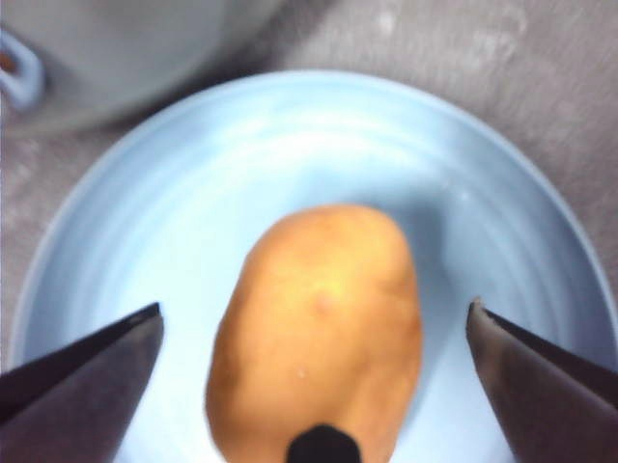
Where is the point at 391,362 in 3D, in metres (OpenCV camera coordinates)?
(0.019, 0.034, 0.111)

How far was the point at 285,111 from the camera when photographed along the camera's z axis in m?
0.164

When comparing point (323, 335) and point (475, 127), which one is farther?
point (475, 127)

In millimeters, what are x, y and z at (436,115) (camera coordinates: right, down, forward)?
(42, -41, 154)

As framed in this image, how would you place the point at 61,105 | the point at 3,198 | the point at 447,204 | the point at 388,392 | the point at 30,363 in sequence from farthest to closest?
the point at 3,198
the point at 447,204
the point at 61,105
the point at 388,392
the point at 30,363

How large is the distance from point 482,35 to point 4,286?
8.90 inches

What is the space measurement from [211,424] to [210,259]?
71 millimetres

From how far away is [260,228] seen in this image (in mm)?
172

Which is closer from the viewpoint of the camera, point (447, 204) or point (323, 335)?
point (323, 335)

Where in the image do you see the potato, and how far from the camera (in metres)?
[323,319], 0.110 metres

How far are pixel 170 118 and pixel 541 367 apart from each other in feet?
0.458

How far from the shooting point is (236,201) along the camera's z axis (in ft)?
0.568

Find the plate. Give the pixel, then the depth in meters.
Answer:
(291,145), 0.170 meters

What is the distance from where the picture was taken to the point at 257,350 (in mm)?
111

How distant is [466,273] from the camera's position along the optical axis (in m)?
0.161

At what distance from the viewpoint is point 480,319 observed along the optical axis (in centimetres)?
12.3

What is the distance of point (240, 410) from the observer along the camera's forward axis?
0.358 ft

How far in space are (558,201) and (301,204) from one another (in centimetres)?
9.0

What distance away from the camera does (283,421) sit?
0.106 metres
